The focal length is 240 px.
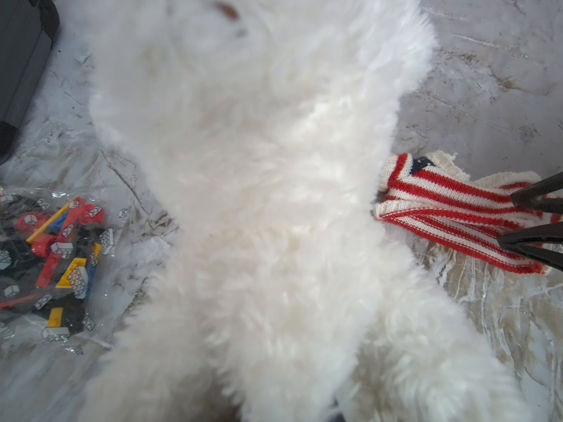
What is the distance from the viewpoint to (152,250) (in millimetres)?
236

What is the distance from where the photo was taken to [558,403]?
0.203 metres

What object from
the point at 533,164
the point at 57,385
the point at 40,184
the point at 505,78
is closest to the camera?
the point at 57,385

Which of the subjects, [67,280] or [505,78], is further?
[505,78]

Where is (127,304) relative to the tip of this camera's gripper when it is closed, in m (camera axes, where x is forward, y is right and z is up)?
(0.129, -0.144, -0.026)

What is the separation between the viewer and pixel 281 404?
0.180ft

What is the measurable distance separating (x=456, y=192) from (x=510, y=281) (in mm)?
115

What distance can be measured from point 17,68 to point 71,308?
0.243 metres

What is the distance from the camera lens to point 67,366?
0.204 m

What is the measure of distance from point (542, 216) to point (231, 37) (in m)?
0.308

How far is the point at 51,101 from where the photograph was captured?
28.5 cm

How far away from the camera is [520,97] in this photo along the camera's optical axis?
311 mm

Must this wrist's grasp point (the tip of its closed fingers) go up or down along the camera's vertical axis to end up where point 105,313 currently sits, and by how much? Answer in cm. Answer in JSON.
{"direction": "down", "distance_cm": 3.2}

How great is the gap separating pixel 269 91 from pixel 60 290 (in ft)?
0.820

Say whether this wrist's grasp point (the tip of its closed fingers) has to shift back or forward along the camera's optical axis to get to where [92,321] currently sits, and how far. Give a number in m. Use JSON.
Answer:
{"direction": "forward", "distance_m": 0.121}

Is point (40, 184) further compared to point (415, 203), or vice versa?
point (40, 184)

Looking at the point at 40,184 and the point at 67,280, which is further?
the point at 40,184

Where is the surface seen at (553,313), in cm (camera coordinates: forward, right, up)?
(22.7, 27.9, -9.8)

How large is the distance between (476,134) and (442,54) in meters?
0.120

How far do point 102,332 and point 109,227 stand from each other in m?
0.092

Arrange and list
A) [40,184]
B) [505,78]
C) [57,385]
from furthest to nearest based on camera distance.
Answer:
[505,78] > [40,184] > [57,385]

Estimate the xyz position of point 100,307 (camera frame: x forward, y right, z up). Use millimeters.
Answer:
(219, -165, -83)

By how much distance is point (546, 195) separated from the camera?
7.54 inches

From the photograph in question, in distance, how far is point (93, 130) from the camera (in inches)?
10.82

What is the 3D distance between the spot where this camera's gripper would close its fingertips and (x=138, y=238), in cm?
20.8

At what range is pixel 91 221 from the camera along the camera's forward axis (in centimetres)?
23.1

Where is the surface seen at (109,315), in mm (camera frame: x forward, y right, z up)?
(217, -156, -89)
